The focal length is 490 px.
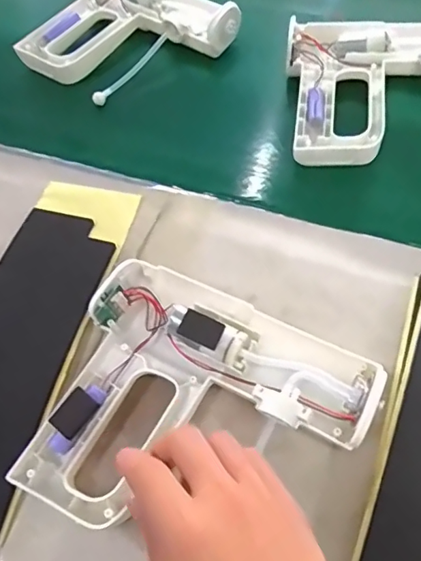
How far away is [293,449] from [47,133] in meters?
0.428

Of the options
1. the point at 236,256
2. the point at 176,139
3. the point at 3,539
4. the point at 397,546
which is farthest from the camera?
the point at 176,139

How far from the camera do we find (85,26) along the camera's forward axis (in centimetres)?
58.7

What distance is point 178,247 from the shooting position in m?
0.433

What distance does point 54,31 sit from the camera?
0.593 metres

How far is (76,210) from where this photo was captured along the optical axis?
0.464m

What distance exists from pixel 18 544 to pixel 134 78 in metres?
0.461

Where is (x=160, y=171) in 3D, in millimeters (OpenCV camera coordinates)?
(-53, -117, 522)

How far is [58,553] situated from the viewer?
13.50 inches

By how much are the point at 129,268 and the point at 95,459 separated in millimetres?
143

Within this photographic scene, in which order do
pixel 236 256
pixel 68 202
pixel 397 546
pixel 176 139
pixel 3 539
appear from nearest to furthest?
pixel 397 546 → pixel 3 539 → pixel 236 256 → pixel 68 202 → pixel 176 139

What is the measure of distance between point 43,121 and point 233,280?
31.8 cm

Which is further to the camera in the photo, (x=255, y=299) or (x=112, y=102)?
(x=112, y=102)

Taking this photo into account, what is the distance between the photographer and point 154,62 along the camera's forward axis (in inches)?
21.91

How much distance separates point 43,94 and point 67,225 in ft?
0.678

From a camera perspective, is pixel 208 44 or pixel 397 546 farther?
pixel 208 44

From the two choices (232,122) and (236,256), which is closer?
(236,256)

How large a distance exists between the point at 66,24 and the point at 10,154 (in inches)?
7.92

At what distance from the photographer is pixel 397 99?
493 mm

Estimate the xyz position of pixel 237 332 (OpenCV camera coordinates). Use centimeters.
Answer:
(2.0, 3.8, 36.3)

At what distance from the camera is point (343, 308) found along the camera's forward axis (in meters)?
0.402

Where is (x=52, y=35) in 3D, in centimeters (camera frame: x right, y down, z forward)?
(-19.1, -29.7, 58.9)

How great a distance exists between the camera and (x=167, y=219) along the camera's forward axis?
45.2 centimetres
